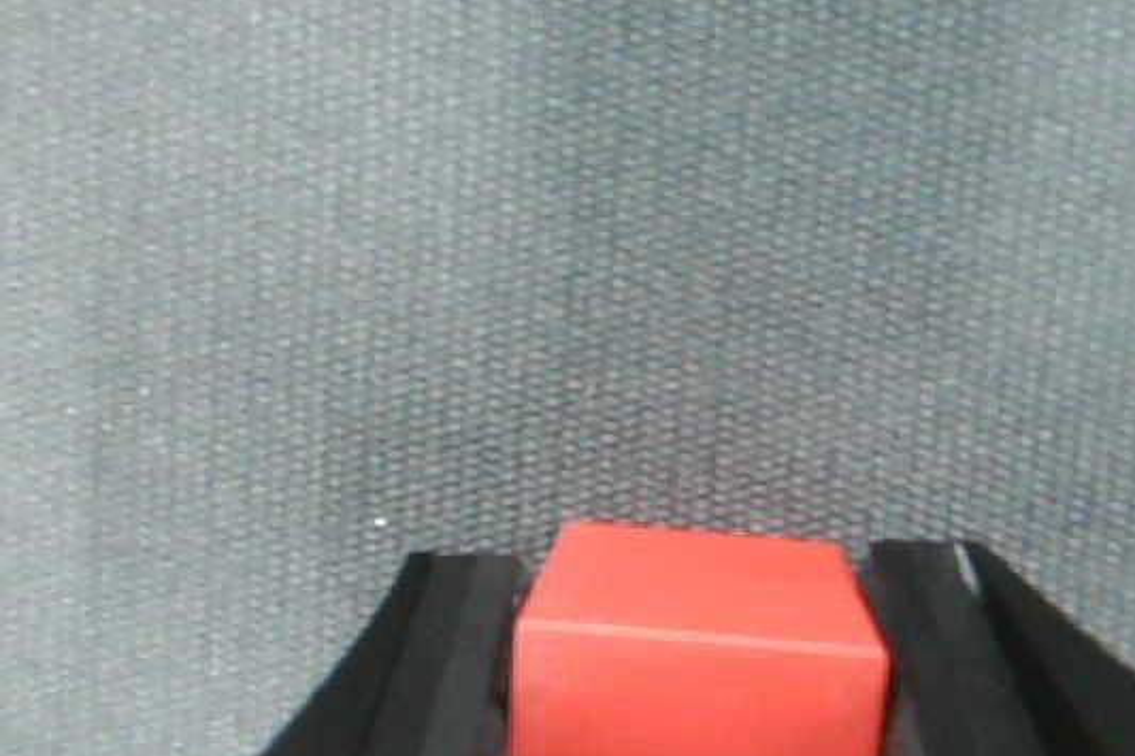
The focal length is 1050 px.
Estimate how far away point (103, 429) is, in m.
0.140
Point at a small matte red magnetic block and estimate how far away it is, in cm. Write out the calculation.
Pixel: (697, 671)
Endpoints: (511, 700), (882, 704)
Apparent span = sqrt((882 - 511)^2 + (704 - 700)^2) = 371 px
Real span: about 3.5 cm
Depth = focal length * real span / apparent span = 1050 * 3.5 / 371 = 9.9 cm
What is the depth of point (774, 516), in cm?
13.8
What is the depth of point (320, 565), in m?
0.141
